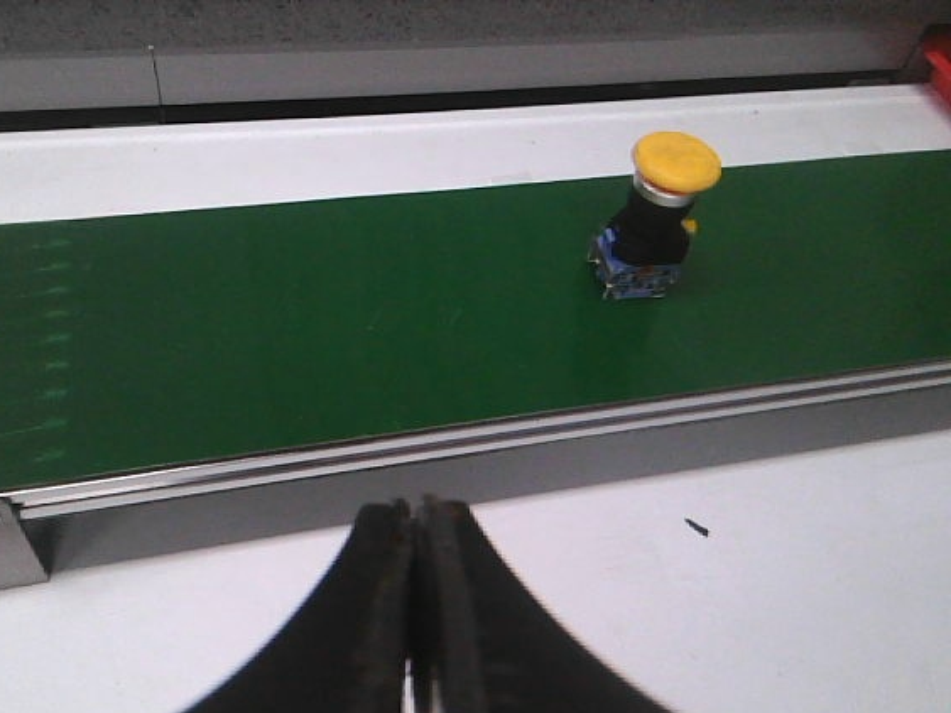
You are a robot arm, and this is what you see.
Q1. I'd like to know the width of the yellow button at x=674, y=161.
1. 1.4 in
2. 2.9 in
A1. 1

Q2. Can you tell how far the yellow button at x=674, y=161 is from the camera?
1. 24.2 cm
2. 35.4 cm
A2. 2

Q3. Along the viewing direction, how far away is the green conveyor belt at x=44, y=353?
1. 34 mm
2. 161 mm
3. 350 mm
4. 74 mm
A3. 3

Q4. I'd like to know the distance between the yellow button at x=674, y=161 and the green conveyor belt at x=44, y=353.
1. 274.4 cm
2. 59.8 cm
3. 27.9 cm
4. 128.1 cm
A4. 3

